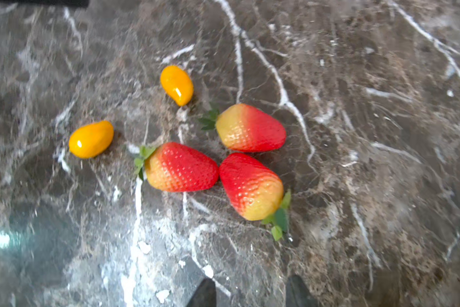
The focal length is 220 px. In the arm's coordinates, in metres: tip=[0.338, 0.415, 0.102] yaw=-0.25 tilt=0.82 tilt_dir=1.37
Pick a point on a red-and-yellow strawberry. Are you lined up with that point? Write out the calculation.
Red-and-yellow strawberry: pixel (254, 189)
Spot straight below the gripper: (254, 269)
Error right in the picture ~ 0.001 m
Error up in the picture ~ 0.053 m
Picture right, in the arm's axes = (cos(yaw), sin(yaw)) = (cos(-0.25), sin(-0.25)) = (0.969, -0.247)
Picture up, in the arm's axes = (-sin(yaw), cos(yaw)) = (0.247, 0.969)
Move = error right * picture right + error up * picture up = 0.001 * (0.969, -0.247) + 0.053 * (0.247, 0.969) = (0.014, 0.051) m
Goal = tip + move = (0.338, 0.415) + (0.014, 0.051) = (0.352, 0.466) m
Distance to move = sqrt(0.014**2 + 0.051**2) = 0.053 m
Lined up (within 0.02 m)? 0.053 >= 0.02, so no
